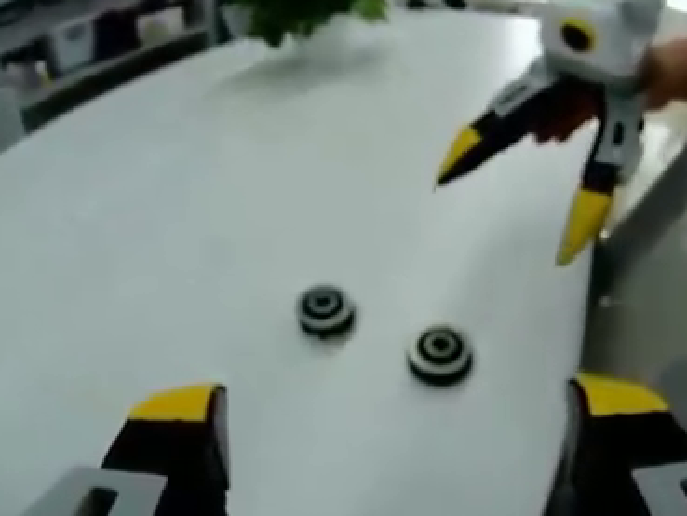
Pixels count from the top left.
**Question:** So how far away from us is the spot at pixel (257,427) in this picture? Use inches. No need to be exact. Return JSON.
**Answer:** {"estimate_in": 10}

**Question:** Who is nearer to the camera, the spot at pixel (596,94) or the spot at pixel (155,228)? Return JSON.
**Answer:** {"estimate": "spot at pixel (596,94)"}

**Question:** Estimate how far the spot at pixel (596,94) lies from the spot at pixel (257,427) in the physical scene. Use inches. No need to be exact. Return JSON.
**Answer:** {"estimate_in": 13}

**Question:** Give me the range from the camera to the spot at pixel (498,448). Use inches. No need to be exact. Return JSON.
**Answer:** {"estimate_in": 8}

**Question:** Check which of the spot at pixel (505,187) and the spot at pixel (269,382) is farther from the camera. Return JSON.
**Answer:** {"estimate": "spot at pixel (505,187)"}

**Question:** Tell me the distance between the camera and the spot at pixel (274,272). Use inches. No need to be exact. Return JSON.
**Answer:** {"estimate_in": 14}

